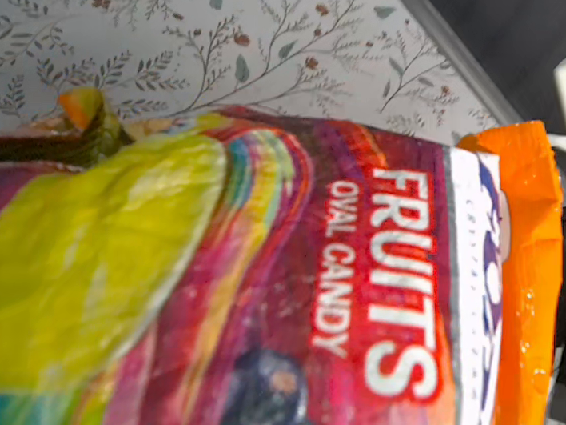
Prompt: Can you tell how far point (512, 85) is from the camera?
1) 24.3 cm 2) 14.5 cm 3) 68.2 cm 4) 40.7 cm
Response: 3)

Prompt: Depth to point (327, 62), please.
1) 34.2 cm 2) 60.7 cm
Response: 2)

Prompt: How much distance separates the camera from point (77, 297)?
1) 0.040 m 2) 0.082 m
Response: 2)

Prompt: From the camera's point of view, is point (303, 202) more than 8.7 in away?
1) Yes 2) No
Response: 2)

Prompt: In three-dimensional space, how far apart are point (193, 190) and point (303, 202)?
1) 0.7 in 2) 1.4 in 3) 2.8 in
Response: 1)

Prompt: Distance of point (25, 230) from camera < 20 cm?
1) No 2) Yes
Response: 2)

